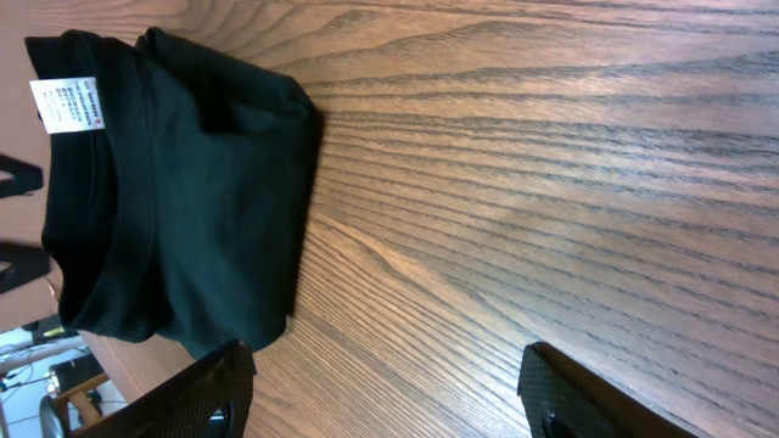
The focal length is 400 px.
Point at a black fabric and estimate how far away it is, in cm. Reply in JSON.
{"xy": [179, 184], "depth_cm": 21.9}
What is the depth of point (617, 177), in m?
0.15
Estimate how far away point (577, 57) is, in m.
0.15
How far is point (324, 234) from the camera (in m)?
0.25
